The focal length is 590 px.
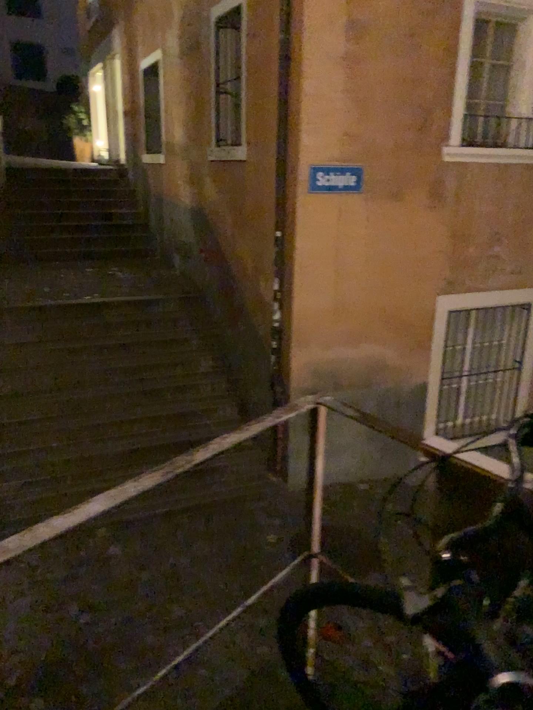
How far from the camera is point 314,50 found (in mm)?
4496

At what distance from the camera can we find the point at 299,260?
4996 millimetres

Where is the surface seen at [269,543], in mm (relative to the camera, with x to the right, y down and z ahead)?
(31, 1586, 4730)

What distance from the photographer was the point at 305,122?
4633mm

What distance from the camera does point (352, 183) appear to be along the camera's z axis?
16.0ft

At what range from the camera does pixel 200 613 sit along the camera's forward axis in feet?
13.0

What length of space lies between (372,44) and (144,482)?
14.8ft

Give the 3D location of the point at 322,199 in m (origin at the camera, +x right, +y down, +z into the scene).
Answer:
(0.47, -1.22, 4.86)

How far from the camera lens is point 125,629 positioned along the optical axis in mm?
3764

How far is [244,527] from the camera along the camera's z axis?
497cm

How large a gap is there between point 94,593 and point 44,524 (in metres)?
3.58

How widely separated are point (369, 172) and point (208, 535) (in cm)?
330

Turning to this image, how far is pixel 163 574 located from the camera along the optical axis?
169 inches

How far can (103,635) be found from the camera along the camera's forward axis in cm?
370

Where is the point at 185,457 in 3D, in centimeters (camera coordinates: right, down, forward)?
(-16, 22, 115)
